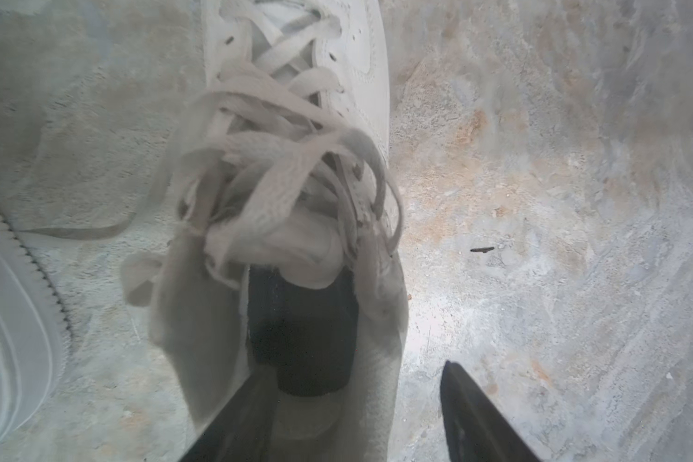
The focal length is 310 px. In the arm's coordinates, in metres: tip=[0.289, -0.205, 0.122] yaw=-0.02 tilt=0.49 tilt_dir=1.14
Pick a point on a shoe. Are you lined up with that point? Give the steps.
Shoe: pixel (296, 1)
Spot straight below the gripper: (326, 278)
Gap right in the image ≈ -0.019 m
Gap up in the image ≈ 0.131 m
Image right, in the arm's axes = (cos(yaw), sin(yaw)) = (cos(-0.02), sin(-0.02)) = (1.000, -0.020)
Image up, in the arm's axes = (-sin(yaw), cos(yaw)) = (0.020, 1.000)
Move = gap right · image right + gap up · image up = -0.019 · (1.000, -0.020) + 0.131 · (0.020, 1.000) = (-0.016, 0.131) m
Target = tip + move = (0.289, -0.205) + (-0.016, 0.131) = (0.273, -0.074) m
Distance to move = √((-0.016)² + 0.131²) = 0.132 m
Lined up (within 0.02 m)? 0.132 ≥ 0.02, so no
